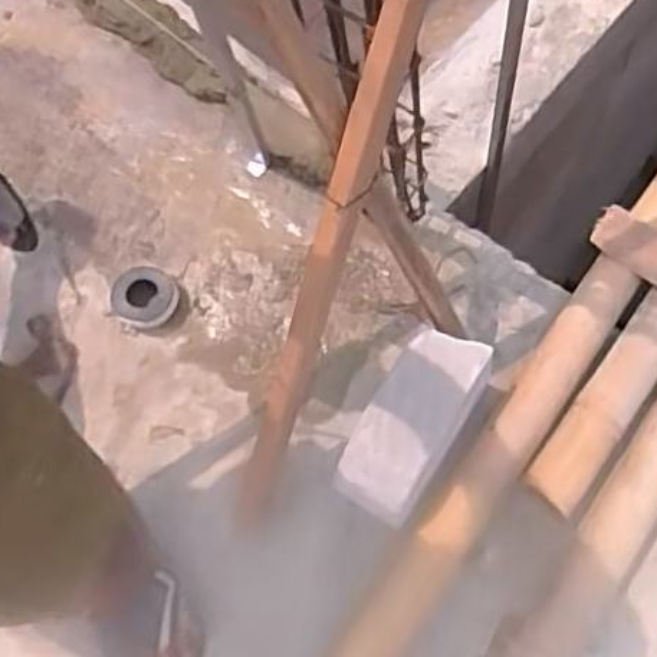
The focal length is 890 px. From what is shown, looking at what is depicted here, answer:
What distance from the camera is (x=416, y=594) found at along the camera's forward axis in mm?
1208

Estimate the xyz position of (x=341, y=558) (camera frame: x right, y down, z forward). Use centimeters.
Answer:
(2.7, 29.6, 127.0)

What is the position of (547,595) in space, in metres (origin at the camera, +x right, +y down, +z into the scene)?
(0.286, 0.338, 1.185)

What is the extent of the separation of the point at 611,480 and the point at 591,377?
0.14m

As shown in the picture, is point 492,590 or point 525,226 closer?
point 492,590

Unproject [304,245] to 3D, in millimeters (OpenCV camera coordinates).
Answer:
(-34, -136, 1446)

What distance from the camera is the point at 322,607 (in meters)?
1.25

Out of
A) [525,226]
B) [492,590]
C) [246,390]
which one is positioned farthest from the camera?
[525,226]

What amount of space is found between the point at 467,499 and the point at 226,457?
366 mm

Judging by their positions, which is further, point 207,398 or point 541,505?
point 207,398

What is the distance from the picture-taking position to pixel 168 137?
1524 mm

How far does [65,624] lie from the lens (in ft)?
4.27

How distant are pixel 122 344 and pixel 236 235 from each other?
22.9cm

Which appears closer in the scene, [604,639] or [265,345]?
[604,639]

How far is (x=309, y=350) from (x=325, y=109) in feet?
1.03

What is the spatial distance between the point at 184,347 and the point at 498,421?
0.49 meters

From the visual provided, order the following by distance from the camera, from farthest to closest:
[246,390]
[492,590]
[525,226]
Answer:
[525,226] → [246,390] → [492,590]

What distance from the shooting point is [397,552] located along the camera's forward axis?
1.23 meters

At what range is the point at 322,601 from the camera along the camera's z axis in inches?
49.27

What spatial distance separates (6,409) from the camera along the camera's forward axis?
0.67 meters

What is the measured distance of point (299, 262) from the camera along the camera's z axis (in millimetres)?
1441

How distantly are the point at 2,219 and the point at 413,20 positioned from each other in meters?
0.73

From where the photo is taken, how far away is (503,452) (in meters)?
1.25
